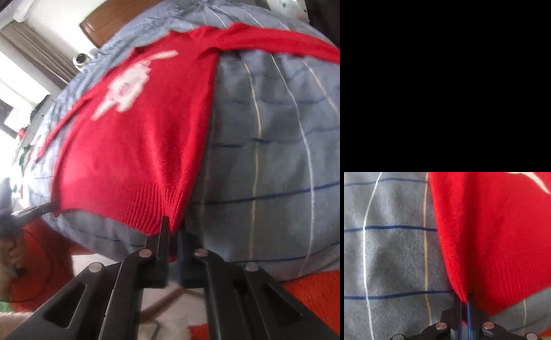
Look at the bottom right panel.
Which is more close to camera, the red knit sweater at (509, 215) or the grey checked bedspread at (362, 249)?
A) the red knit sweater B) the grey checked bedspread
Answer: B) the grey checked bedspread
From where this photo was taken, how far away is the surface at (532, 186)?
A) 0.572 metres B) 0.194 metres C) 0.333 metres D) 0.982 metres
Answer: B) 0.194 metres
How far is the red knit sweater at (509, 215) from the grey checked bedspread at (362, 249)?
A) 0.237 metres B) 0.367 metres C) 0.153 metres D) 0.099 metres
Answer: C) 0.153 metres
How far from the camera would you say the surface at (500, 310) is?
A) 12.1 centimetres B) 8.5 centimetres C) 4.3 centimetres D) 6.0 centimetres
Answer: A) 12.1 centimetres
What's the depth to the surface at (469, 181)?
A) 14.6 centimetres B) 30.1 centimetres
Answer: A) 14.6 centimetres
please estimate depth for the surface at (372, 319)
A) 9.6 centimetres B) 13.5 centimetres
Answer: A) 9.6 centimetres
